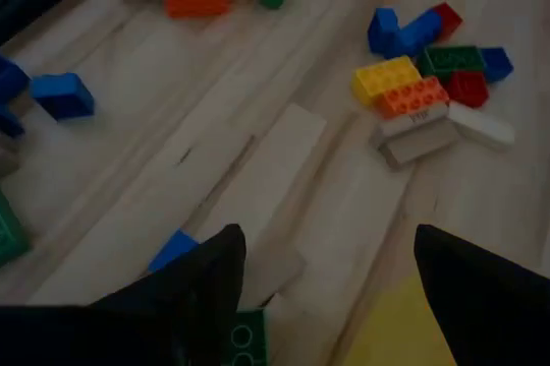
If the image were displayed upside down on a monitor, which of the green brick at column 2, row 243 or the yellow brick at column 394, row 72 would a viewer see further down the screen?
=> The yellow brick.
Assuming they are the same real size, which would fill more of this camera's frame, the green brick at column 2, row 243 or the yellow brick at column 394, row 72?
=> The green brick.
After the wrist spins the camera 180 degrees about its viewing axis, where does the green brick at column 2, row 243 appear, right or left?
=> Right.
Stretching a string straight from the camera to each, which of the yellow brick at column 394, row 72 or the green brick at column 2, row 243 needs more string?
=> The yellow brick.
